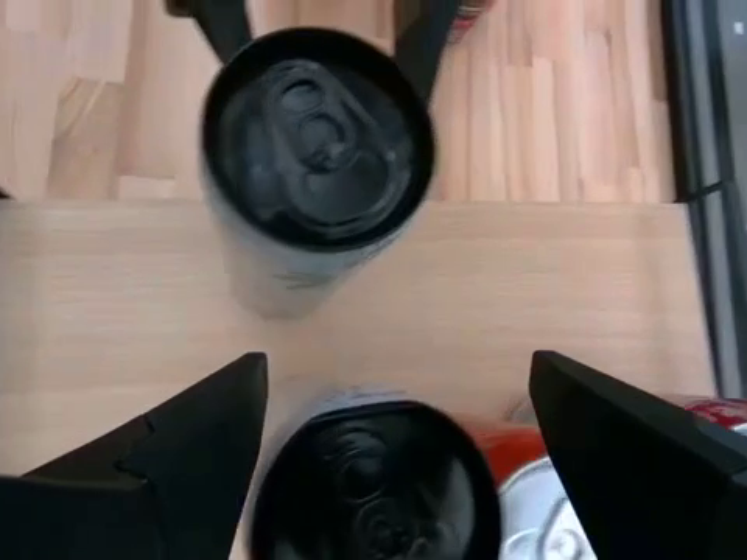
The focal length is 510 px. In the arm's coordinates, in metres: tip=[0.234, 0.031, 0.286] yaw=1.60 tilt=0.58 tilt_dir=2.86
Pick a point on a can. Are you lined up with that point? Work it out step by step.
Can: at (377, 489)
Spot straight below the gripper: (319, 377)
Error right in the picture ~ -0.009 m (measured parallel to the ground, though from here the point appears right of the landing spot)
Error up in the picture ~ -0.023 m
Picture right, in the arm's axes = (cos(yaw), sin(yaw)) = (cos(1.60), sin(1.60)) = (-0.029, 1.000)
Picture up, in the arm's axes = (-sin(yaw), cos(yaw)) = (-1.000, -0.029)
Move = error right * picture right + error up * picture up = -0.009 * (-0.029, 1.000) + (-0.023) * (-1.000, -0.029) = (0.023, -0.008) m
New position = tip + move = (0.234, 0.031) + (0.023, -0.008) = (0.257, 0.023) m
Distance to move = sqrt(0.023**2 + (-0.008)**2) = 0.024 m
Lined up (within 0.02 m)? 0.024 >= 0.02, so no
